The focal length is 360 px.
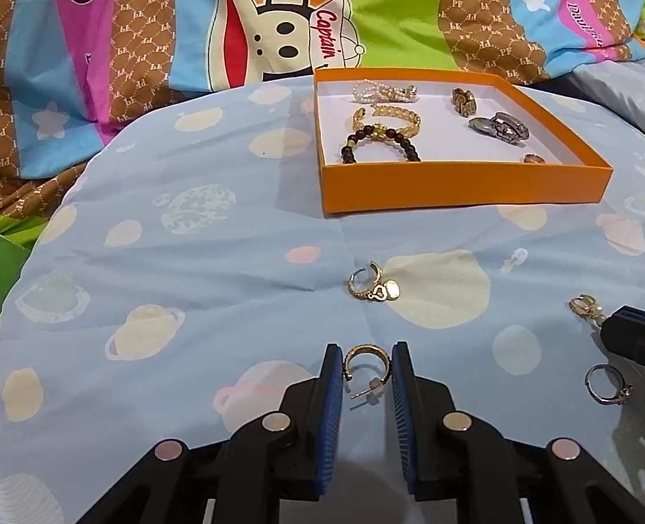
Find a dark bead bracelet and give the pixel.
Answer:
(378, 145)

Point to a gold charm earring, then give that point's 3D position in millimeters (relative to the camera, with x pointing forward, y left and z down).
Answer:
(371, 284), at (170, -23, 11)

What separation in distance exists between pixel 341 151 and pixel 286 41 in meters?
0.259

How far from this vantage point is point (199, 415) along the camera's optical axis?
13.2 centimetres

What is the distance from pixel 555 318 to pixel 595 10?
0.769 m

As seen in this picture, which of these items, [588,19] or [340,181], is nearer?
[340,181]

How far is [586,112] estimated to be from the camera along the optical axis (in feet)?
1.109

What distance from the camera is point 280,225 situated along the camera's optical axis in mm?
208

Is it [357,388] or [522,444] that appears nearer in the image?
[522,444]

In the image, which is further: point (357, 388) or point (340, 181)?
point (340, 181)

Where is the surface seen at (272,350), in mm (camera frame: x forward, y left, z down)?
(152, 22, 38)

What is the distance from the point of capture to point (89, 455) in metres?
0.116

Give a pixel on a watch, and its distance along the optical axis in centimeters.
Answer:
(499, 126), 27.2 centimeters

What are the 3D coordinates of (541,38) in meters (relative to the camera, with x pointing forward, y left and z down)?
(0.403, -0.333, -0.358)

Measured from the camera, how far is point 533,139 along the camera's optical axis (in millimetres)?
276

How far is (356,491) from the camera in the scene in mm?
108

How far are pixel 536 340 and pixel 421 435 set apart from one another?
0.329ft

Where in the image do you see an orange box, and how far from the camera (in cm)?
[458, 186], 19.6 cm

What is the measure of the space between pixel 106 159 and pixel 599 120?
56.3 cm

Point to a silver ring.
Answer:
[606, 386]

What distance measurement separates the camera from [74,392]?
13.8 centimetres

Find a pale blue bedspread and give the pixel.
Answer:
(191,290)

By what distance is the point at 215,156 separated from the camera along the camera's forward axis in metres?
0.271
